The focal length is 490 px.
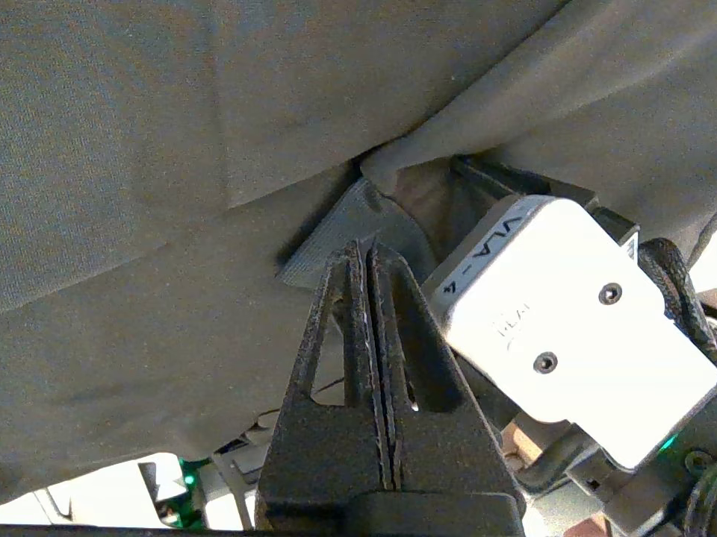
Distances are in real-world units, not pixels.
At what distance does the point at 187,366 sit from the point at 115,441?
5.7cm

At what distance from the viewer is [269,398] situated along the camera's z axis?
26.0 cm

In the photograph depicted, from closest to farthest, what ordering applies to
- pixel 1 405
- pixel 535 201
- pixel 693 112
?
pixel 535 201, pixel 1 405, pixel 693 112

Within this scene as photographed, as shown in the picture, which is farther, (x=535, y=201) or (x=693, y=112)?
(x=693, y=112)

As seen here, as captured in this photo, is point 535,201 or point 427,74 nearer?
point 535,201

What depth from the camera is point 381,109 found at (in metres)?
0.18

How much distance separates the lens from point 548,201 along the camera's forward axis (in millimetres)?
125

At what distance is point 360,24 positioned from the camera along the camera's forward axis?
0.17m

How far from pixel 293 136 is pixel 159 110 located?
0.05 metres

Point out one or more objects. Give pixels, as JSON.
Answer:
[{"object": "ribbed cuff", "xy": [328, 246]}]

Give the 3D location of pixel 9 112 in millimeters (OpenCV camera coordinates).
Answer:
(-105, -47, 138)

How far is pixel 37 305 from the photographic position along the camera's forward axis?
6.42 inches

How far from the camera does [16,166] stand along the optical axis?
0.472 feet

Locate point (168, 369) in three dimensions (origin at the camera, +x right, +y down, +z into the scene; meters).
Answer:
(-0.085, 0.045, 0.211)

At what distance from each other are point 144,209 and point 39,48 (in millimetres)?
56

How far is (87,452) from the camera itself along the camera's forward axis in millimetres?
221

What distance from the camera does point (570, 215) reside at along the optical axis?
127 mm

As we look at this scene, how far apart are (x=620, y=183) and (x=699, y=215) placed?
67 millimetres
